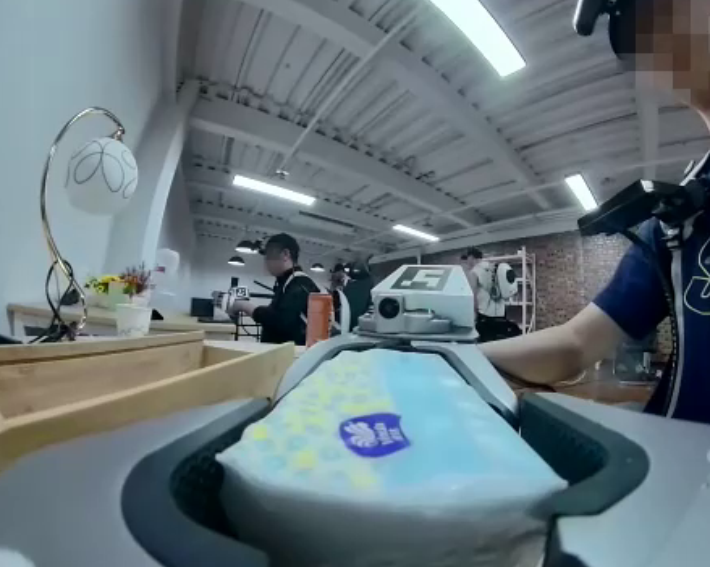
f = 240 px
### What distance separates the spot at [392, 260] from the camera in metres?
4.87

### Tell me if the spot at [392, 180] is beyond 1 m from the camera. Yes or no?
Yes.

### Order the spot at [220, 201] and the spot at [207, 105] by distance to the camera: which is closest?
spot at [207, 105]

### the depth at the spot at [267, 141] in metres?
2.48

### Checking: how far is the spot at [379, 270] from my camera right now in metres?
4.88

